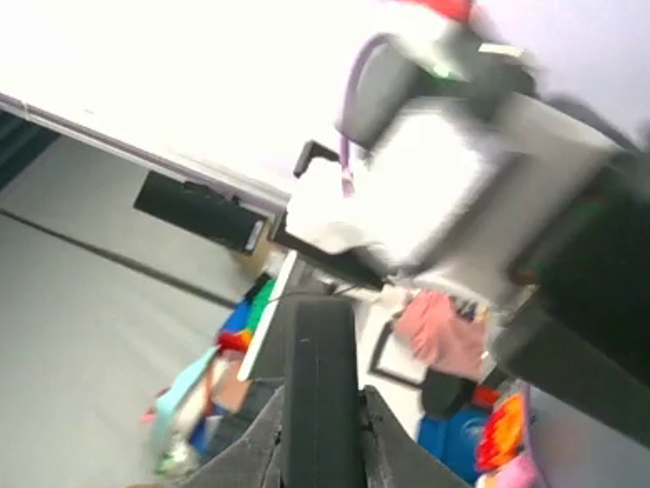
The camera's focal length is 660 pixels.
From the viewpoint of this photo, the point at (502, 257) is 0.196 meters away.
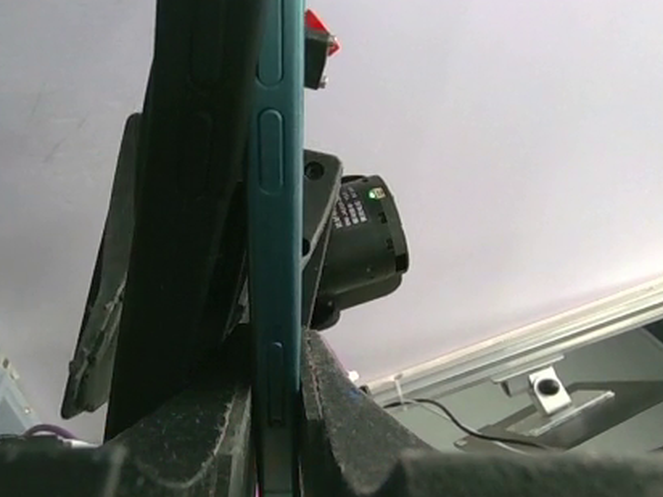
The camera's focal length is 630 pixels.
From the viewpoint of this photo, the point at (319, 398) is 0.098 meters away.
